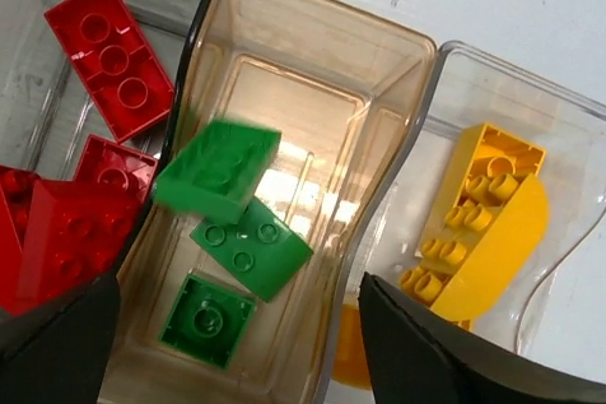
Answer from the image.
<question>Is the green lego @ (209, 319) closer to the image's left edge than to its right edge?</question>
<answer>yes</answer>
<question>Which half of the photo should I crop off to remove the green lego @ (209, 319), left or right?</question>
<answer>left</answer>
